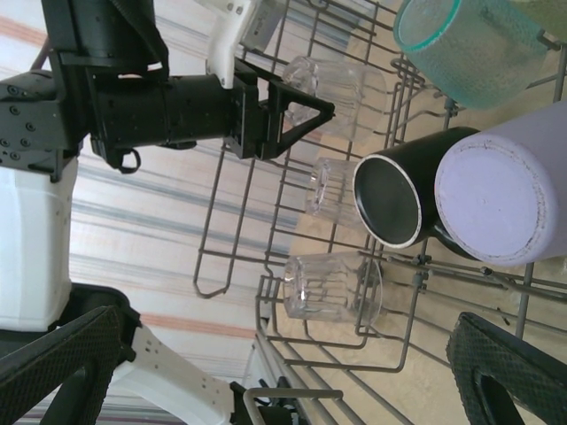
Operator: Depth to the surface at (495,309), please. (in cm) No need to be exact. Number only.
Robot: 29
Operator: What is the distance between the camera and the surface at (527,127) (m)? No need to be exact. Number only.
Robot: 0.14
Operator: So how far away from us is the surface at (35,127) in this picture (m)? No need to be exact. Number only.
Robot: 0.26
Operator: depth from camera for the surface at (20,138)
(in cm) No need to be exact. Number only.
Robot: 26
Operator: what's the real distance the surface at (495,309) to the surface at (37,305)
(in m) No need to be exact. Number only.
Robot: 0.40
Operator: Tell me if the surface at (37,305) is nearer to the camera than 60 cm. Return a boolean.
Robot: true
